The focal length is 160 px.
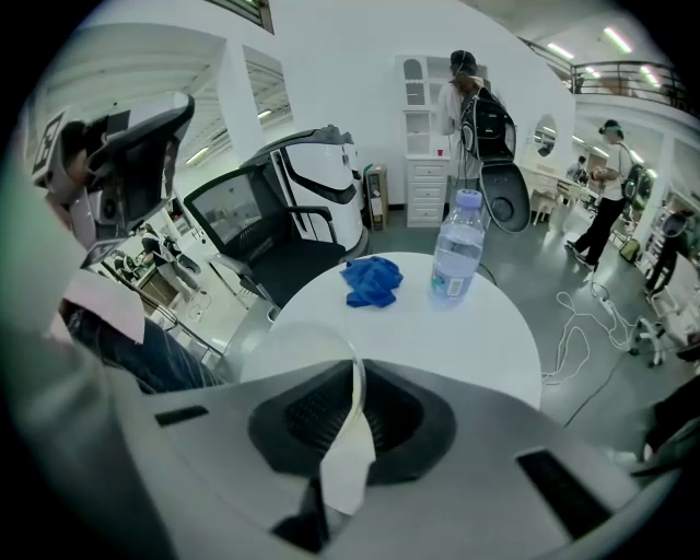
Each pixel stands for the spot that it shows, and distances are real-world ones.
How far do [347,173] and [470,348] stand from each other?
1.19 m

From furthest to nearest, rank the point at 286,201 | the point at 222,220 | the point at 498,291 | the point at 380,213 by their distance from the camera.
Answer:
the point at 380,213, the point at 286,201, the point at 222,220, the point at 498,291

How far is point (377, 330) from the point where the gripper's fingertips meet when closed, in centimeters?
17.5

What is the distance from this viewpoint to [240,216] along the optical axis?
0.76 m

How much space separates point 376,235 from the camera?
1758 millimetres

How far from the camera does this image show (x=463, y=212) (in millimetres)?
177

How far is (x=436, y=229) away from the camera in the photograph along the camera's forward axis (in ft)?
5.61

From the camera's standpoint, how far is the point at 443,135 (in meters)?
1.38

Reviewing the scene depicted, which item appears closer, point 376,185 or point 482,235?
point 482,235

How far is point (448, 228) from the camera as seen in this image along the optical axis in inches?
7.88

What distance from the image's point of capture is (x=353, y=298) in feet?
1.01

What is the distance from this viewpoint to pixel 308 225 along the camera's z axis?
1.06m

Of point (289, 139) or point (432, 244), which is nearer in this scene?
point (289, 139)

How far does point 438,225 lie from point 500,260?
76.9 cm

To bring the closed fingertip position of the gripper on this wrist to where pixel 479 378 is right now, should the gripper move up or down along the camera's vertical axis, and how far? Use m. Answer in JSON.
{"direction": "down", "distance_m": 0.091}

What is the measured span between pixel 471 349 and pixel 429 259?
23.0 centimetres

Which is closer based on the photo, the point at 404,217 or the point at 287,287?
the point at 287,287

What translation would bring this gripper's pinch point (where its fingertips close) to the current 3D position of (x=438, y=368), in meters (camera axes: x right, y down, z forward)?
(0.125, 0.078, 0.101)

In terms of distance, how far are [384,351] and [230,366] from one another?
132.4 centimetres

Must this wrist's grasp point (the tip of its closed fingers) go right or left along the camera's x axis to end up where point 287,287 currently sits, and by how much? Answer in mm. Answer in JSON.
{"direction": "left", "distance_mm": 318}

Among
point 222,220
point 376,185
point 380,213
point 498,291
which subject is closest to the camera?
point 498,291

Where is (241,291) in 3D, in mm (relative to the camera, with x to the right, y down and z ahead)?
(-1305, 155, 1629)

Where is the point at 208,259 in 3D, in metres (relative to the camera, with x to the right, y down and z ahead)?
(-1.286, -0.156, 1.136)

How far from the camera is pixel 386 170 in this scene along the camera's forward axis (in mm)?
1766

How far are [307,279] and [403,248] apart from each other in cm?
107.0

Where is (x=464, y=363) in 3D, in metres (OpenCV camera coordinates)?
(0.159, 0.127, 0.202)

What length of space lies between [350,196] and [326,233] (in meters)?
0.32
